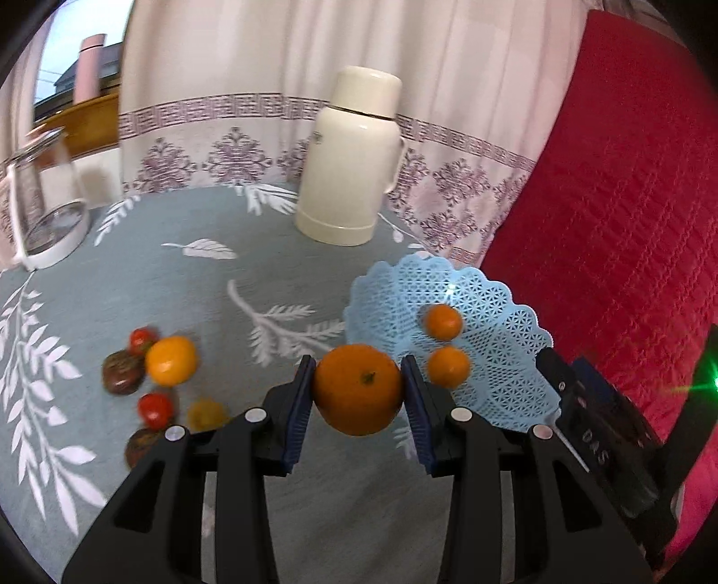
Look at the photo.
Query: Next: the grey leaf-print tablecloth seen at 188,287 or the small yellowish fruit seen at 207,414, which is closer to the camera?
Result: the small yellowish fruit
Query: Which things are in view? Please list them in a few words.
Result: Fruits, basket, thermos, glass jug, tablecloth, curtains, gripper
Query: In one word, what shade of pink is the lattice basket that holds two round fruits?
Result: Blue
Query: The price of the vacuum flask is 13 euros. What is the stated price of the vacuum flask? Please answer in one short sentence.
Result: The vacuum flask is priced at 13 euros.
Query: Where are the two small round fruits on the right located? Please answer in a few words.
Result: Inside the lattice basket
